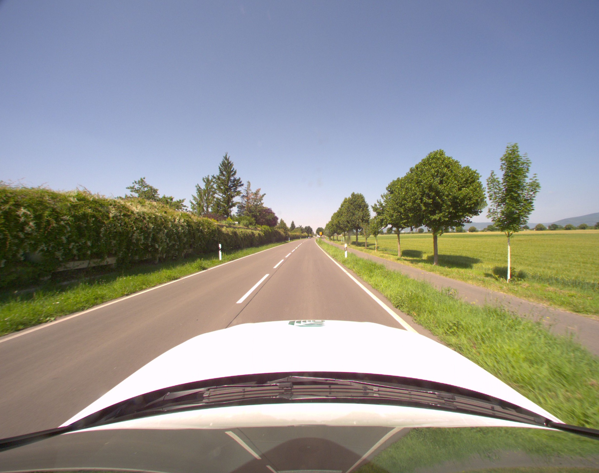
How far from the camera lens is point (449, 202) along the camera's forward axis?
14.0 m

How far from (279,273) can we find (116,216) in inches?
265

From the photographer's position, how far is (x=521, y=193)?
34.0ft

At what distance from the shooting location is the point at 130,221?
9204 mm

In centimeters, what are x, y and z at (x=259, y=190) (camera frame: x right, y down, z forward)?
(-814, -804, 4122)

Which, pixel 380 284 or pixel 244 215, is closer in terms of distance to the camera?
pixel 380 284

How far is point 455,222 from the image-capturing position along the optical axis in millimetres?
14797

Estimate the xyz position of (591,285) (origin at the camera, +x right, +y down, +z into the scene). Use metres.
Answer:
(12.54, 2.17, 9.75)

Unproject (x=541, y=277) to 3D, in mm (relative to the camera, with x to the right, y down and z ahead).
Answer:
(12477, 2185, 11770)

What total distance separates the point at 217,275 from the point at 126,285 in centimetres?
303

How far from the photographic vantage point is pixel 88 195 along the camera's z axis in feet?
27.0

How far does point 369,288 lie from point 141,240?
9750mm

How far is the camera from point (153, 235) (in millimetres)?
10749

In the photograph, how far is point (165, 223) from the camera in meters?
11.7

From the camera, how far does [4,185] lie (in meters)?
5.97

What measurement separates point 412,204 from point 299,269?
1019 cm

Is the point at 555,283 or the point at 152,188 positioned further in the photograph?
the point at 152,188

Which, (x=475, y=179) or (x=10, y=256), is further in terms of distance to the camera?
(x=475, y=179)

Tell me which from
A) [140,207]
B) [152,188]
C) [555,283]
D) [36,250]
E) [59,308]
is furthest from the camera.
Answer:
[152,188]

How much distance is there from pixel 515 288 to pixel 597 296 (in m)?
2.68

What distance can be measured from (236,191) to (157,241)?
32.1 m

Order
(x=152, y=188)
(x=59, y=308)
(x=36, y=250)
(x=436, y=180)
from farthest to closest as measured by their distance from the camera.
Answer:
(x=152, y=188)
(x=436, y=180)
(x=36, y=250)
(x=59, y=308)

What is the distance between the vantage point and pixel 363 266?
9069mm
